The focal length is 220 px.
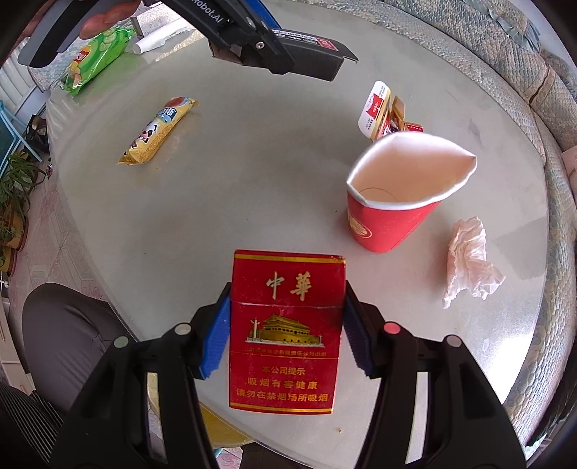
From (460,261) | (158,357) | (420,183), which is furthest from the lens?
(460,261)

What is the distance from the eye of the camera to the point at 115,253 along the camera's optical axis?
159 millimetres

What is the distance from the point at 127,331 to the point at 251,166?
0.18 meters

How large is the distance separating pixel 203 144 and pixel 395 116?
0.18 metres

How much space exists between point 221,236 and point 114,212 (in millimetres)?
125

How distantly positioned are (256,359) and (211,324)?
0.03m

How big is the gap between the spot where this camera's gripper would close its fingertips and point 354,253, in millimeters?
62

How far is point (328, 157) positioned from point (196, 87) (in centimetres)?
19.2

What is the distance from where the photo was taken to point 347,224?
6.66 inches

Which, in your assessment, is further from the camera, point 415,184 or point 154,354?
point 415,184

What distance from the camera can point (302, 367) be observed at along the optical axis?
0.305 feet

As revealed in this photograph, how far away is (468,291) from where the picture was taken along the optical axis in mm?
152

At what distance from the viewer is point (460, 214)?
17.4cm

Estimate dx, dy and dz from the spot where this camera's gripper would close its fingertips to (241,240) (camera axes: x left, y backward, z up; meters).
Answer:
(0.037, -0.035, 0.030)

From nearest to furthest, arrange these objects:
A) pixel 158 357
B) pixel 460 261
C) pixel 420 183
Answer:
pixel 158 357 → pixel 420 183 → pixel 460 261

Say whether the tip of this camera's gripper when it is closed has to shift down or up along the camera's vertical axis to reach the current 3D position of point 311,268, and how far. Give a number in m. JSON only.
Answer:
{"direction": "up", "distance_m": 0.019}

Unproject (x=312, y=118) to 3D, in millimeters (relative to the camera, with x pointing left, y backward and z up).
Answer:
(-23, -200, 113)

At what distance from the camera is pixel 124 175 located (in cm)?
18.2

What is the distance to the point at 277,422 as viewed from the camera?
0.408ft

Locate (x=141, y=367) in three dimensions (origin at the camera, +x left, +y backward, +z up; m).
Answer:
(0.055, -0.057, -0.050)

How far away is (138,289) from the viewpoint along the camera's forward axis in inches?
5.97

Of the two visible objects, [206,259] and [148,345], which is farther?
[206,259]

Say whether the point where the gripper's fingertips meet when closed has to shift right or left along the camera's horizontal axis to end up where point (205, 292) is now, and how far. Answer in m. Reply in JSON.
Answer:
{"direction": "left", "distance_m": 0.064}

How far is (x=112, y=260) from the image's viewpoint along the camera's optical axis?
0.517ft

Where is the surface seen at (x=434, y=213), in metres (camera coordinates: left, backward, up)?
(-0.135, -0.173, 0.017)

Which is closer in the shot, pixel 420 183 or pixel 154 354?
pixel 154 354

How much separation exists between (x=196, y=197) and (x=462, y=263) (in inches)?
9.06
